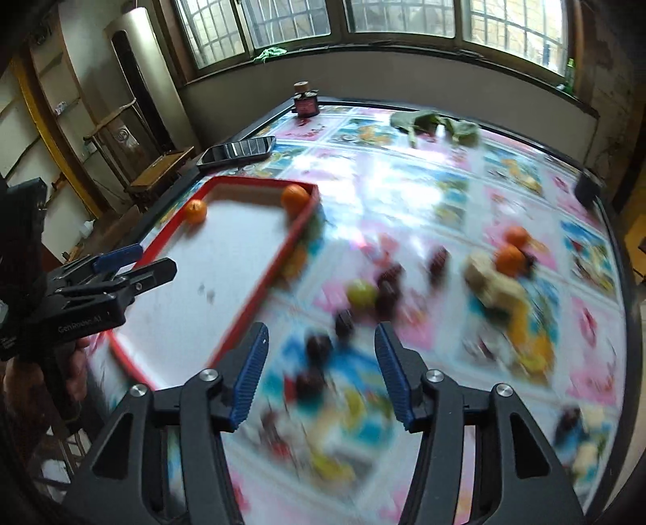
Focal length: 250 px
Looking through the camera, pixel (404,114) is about 45.2 cm away.
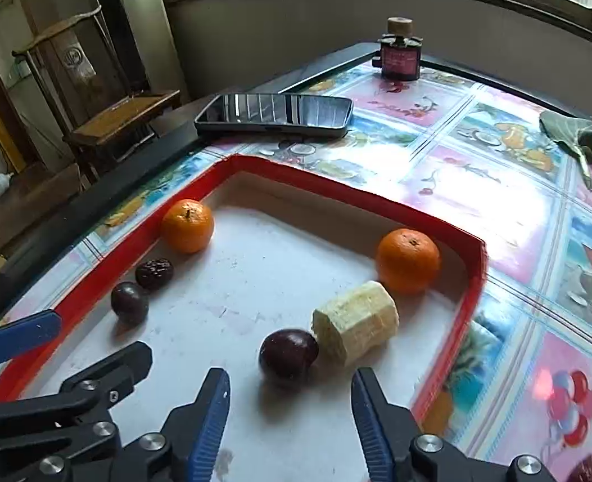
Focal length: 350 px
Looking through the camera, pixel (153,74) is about 153.0 cm away.
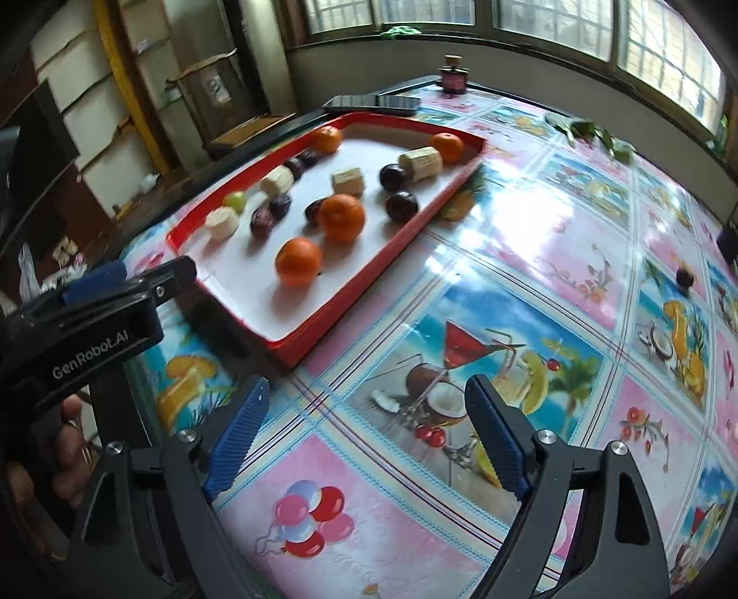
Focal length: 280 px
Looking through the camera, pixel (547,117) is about 36.3 cm away.
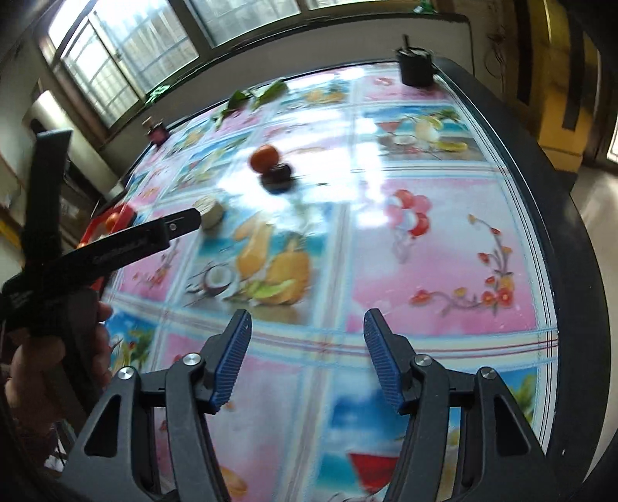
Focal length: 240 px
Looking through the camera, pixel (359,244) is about 15.9 cm away.
